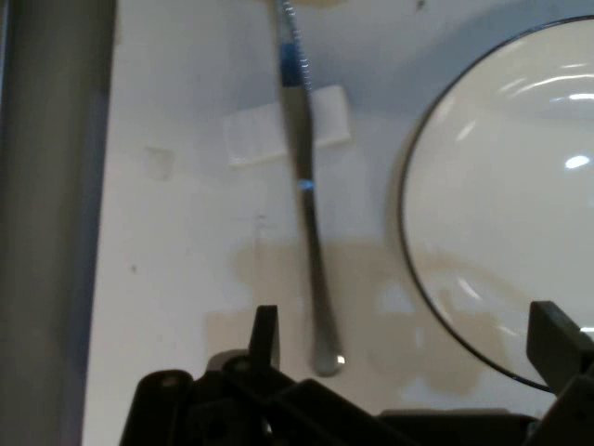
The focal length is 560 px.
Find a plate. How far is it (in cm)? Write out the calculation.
Location: (501, 203)
Endpoints: (496, 46), (496, 370)
Size in the image = 370 − 46 = 324 px
Actual size ≈ 16.5 cm
Depth = focal length × actual size / size in the image = 560 × 16.5 / 324 = 28.5 cm
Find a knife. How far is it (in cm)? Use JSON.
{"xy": [306, 214], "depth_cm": 33.4}
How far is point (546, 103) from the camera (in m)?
0.30
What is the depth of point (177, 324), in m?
0.36
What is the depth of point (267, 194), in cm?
34.0
